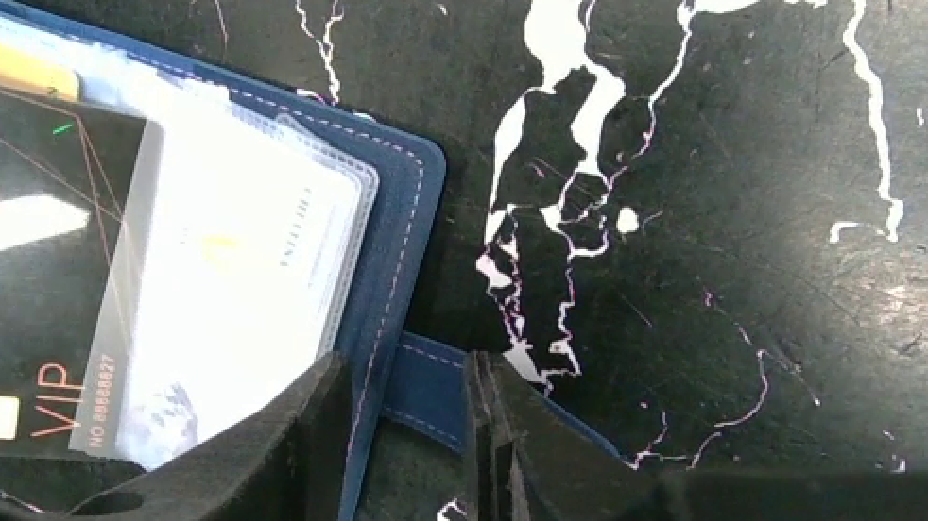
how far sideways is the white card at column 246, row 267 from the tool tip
3.4 cm left
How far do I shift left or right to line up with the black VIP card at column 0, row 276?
9.0 cm left
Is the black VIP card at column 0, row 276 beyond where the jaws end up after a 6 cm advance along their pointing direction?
No
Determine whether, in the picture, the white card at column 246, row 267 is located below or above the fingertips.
Above
